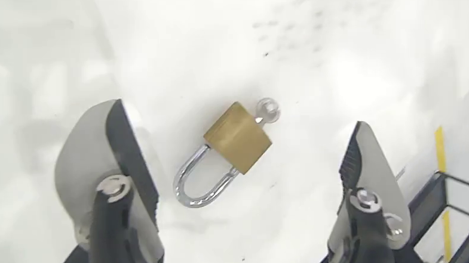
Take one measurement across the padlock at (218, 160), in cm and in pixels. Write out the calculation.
Actual size ≈ 9.9 cm
Endpoints: (182, 203), (272, 99)
Size in the image = √((272 - 182)² + (203 - 99)²) = 138 px
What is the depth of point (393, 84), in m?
0.303
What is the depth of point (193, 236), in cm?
22.7
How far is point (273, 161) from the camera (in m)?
0.244
